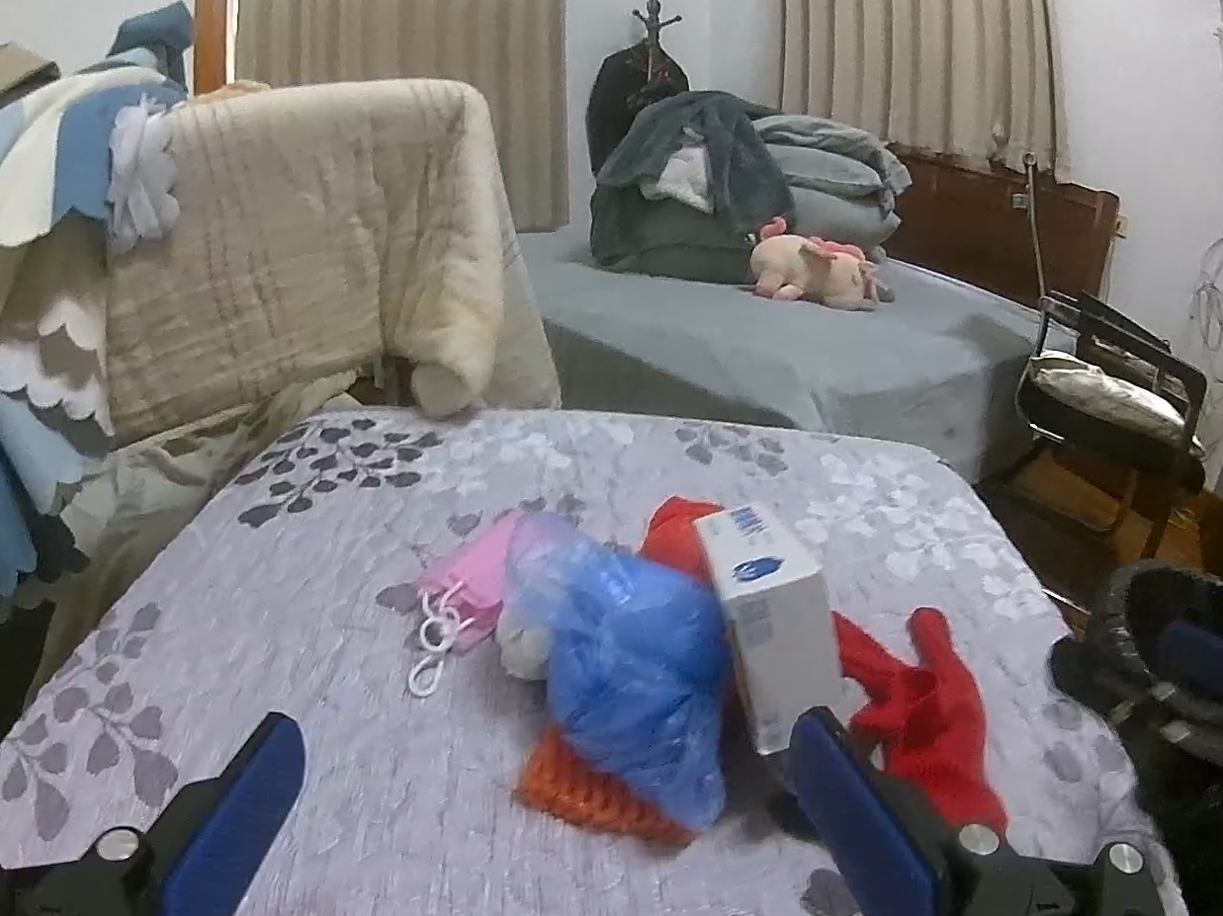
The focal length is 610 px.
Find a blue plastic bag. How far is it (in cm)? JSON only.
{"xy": [637, 668], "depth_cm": 17.8}
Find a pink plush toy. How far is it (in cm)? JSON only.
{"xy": [791, 266], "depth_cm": 115.0}
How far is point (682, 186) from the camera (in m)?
1.256
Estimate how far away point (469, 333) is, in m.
0.451
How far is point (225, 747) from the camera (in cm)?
22.2
